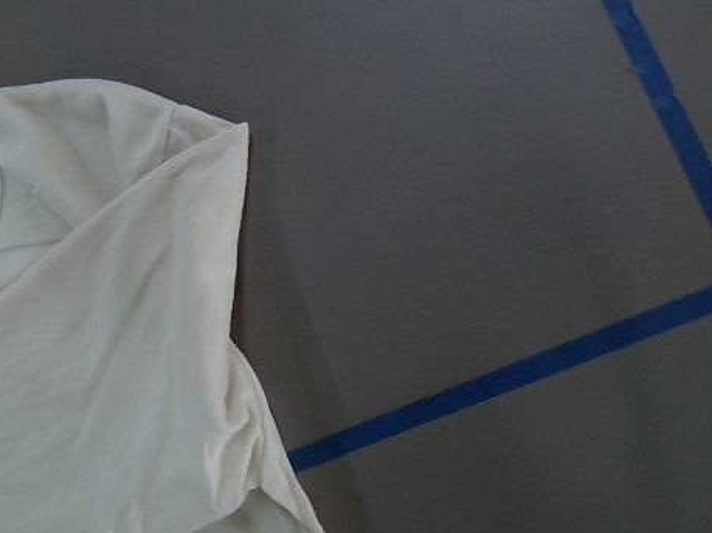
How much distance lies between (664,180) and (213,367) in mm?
195

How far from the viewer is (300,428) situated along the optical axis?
0.309 m

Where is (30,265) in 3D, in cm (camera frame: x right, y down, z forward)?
(-15.5, 0.0, 33.6)

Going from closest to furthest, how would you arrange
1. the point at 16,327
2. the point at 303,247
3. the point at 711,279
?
1. the point at 711,279
2. the point at 303,247
3. the point at 16,327

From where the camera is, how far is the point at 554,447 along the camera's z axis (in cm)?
28.9

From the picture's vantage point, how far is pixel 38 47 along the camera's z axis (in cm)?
34.8

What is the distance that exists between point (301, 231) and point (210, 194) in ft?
0.141

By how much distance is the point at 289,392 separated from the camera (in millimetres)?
311

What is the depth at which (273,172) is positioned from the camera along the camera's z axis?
32.0cm

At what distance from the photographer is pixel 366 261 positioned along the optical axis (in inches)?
12.17

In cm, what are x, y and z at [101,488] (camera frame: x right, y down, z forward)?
(-11.6, 10.2, 32.3)

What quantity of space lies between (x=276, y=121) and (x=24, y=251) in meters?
0.140

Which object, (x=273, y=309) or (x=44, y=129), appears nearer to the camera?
(x=273, y=309)

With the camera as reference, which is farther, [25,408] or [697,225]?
[25,408]

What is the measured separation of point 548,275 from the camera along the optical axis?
294 mm

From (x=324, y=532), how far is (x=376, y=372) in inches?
2.82

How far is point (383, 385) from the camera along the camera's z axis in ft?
0.997

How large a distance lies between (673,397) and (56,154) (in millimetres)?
292

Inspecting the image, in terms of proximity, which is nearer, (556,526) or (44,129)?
(556,526)

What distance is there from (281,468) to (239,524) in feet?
0.129

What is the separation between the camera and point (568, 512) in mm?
287

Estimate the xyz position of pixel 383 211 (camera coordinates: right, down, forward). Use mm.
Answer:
(12, -24, 309)

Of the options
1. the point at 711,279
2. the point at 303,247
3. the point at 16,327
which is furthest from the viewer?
the point at 16,327
